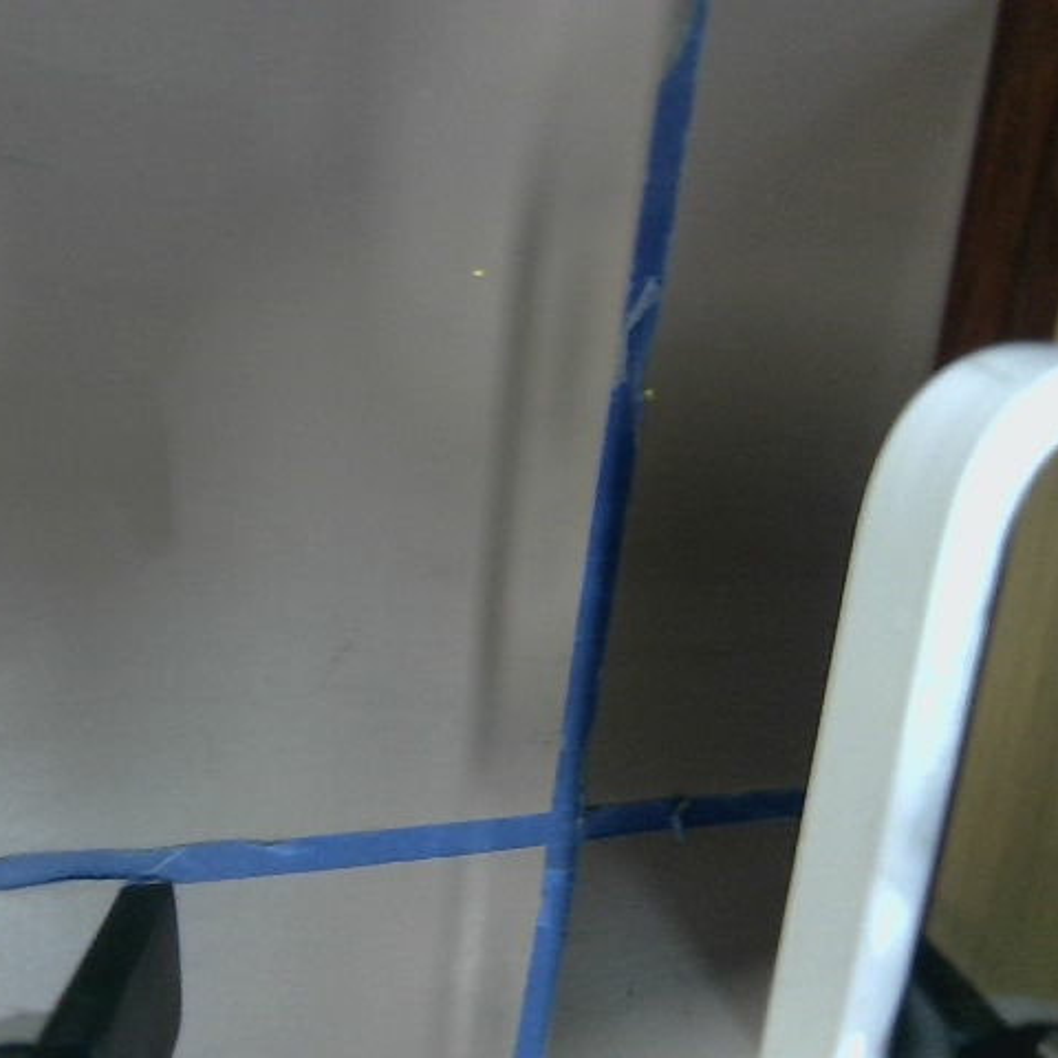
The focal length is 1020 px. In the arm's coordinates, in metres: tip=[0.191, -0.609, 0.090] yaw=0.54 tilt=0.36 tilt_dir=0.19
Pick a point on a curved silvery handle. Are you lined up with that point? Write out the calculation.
Curved silvery handle: pixel (926, 664)
Where the gripper would land: (318, 679)
Offset right in the picture: about 0.053 m
Offset up in the picture: about 0.042 m
Picture right, in the arm's axes = (cos(yaw), sin(yaw)) = (cos(0.54), sin(0.54)) = (0.858, 0.514)
Picture up, in the arm's axes = (-sin(yaw), cos(yaw)) = (-0.514, 0.858)
Move = offset right * picture right + offset up * picture up = 0.053 * (0.858, 0.514) + 0.042 * (-0.514, 0.858) = (0.024, 0.063) m
Target = tip + move = (0.191, -0.609) + (0.024, 0.063) = (0.215, -0.546) m
Distance to move = sqrt(0.024^2 + 0.063^2) = 0.067 m
Lined up (within 0.02 m)? 0.067 >= 0.02, so no
